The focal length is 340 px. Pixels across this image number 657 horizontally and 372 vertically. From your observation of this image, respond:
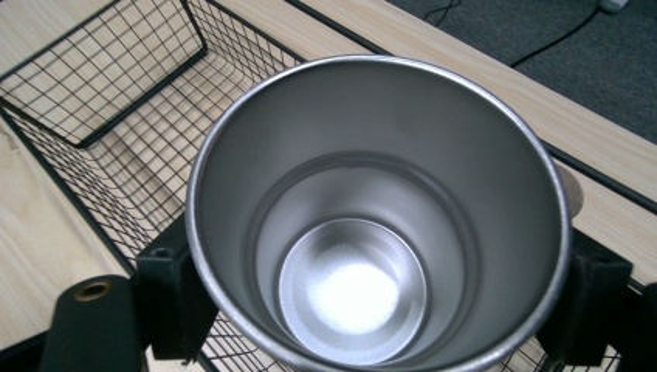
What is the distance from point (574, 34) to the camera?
1.154 meters

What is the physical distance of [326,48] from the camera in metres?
0.312

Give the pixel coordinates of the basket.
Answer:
(93,70)

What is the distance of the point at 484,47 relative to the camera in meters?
1.157

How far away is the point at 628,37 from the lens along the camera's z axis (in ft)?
3.711

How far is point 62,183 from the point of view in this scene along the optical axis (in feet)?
0.586

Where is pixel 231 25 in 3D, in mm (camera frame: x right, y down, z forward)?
(-95, -158, 331)

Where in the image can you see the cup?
(372,216)

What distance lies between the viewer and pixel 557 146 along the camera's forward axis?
10.05 inches

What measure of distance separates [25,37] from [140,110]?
0.176 metres

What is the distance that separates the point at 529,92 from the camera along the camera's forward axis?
10.90 inches

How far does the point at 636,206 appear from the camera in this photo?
0.232 m

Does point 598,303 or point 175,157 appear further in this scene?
point 175,157

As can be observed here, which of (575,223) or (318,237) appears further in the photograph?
(575,223)

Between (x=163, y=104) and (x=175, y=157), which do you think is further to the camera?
(x=163, y=104)

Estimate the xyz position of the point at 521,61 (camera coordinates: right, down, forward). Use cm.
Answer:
(64.8, -41.8, 112.1)

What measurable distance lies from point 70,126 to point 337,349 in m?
0.316

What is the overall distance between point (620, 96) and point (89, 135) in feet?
4.503

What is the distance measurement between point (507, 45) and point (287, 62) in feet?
3.713
